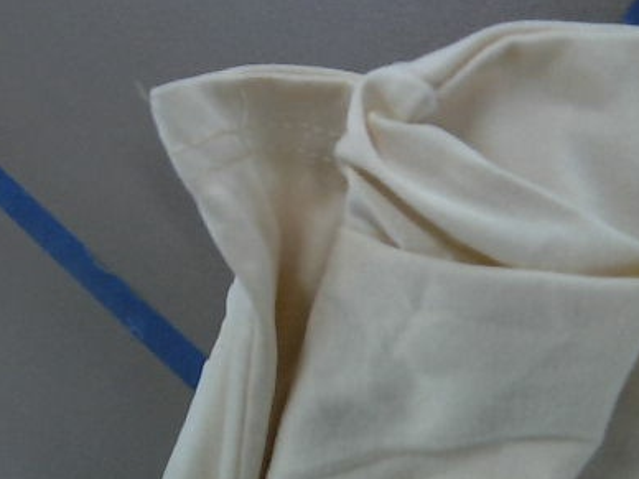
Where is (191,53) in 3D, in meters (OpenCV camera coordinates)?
(-0.038, -0.055, 0.226)

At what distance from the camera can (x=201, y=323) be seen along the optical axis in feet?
0.704

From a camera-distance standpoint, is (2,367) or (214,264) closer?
(214,264)

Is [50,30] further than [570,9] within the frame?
Yes

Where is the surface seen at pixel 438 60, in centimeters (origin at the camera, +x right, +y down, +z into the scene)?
(2.7, -4.0, 17.2)

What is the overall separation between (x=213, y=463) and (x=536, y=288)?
0.279 ft

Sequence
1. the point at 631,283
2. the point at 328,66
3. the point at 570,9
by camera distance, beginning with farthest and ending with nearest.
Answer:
the point at 328,66, the point at 570,9, the point at 631,283

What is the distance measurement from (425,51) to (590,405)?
0.099 metres

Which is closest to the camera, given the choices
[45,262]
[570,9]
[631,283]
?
[631,283]

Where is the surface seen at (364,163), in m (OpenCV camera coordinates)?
(0.010, -0.016, 0.165)

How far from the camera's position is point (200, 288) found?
0.216 metres

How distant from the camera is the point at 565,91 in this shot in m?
0.171

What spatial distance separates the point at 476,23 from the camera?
196mm

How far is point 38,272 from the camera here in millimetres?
236

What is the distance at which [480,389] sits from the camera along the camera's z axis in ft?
0.510

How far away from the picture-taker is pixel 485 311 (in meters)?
0.154

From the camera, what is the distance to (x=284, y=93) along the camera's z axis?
16.9 cm

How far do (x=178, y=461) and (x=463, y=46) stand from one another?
0.117 meters

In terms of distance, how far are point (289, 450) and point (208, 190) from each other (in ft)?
0.200

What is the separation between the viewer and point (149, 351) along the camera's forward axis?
0.220 metres

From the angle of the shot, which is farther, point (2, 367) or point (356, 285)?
point (2, 367)

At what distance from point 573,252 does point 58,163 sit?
160 mm

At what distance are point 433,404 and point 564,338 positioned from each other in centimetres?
3.0
